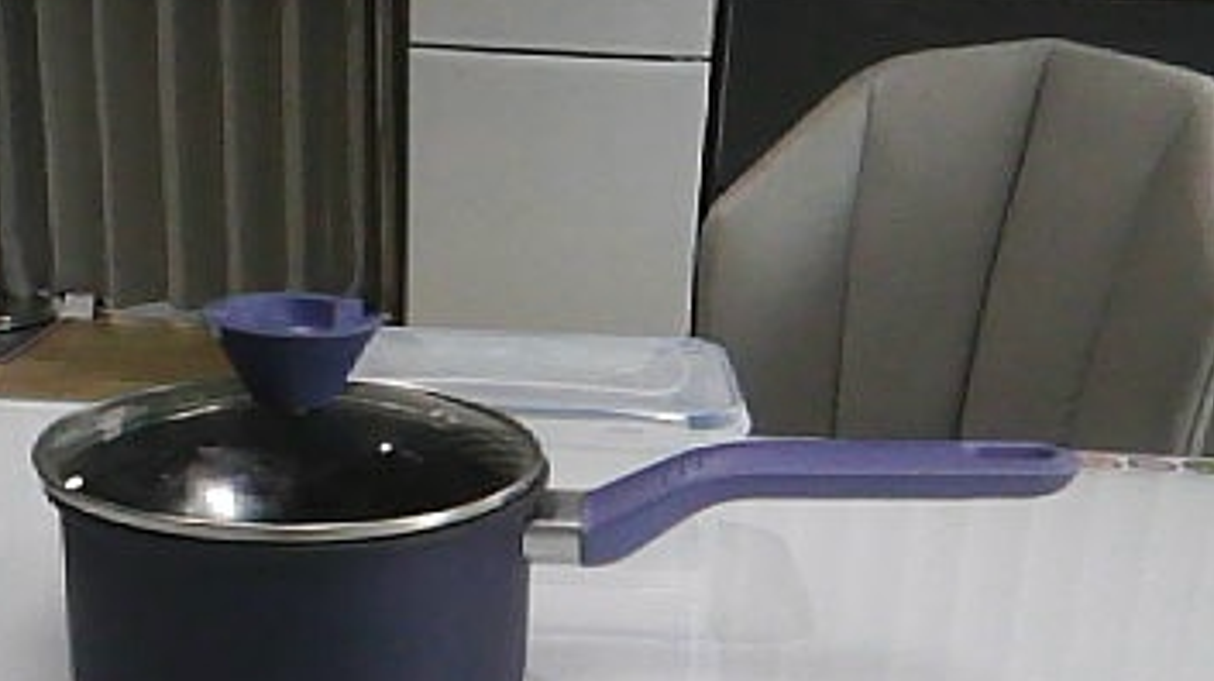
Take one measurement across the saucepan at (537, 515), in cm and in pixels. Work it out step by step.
Actual span ~ 33.7 cm
Edge pixels: (63, 555), (1074, 470)
Span in pixels = sqrt((1074 - 63)**2 + (555 - 470)**2) = 1015 px
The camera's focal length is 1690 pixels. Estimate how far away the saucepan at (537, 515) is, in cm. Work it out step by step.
Depth = focal length * actual span / span in pixels = 1690 * 33.7 / 1015 = 56.1 cm
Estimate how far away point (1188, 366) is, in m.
1.43
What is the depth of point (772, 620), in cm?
69.1
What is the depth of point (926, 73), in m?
1.63
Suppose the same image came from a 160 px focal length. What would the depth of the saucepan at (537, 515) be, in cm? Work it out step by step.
Depth = focal length * actual span / span in pixels = 160 * 33.7 / 1015 = 5.3 cm
